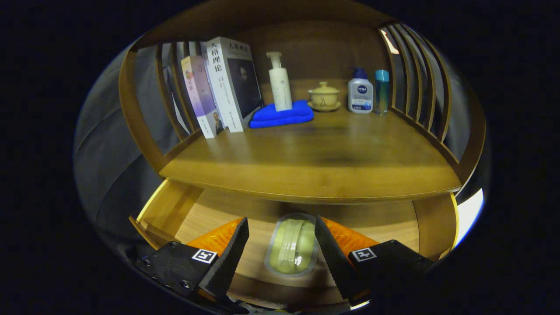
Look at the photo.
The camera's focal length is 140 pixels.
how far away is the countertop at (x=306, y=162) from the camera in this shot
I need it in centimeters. 17.6 cm.
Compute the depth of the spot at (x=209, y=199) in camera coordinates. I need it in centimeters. 29.1 cm.
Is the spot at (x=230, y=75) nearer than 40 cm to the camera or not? Yes.
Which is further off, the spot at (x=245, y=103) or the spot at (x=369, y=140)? The spot at (x=245, y=103).
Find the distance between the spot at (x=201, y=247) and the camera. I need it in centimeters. 7.3 cm.
